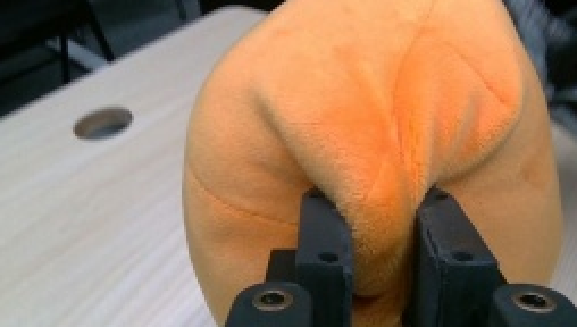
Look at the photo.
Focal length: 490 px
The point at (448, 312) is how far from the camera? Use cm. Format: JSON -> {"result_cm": 7.3}
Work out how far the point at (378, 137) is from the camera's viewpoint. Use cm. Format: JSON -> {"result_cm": 9.0}
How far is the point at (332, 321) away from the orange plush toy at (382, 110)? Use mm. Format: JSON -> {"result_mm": 41}
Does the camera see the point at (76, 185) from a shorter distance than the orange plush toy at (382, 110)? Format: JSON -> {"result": false}
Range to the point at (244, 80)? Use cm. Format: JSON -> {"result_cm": 10.2}
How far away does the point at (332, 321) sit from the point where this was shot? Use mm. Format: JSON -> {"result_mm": 76}
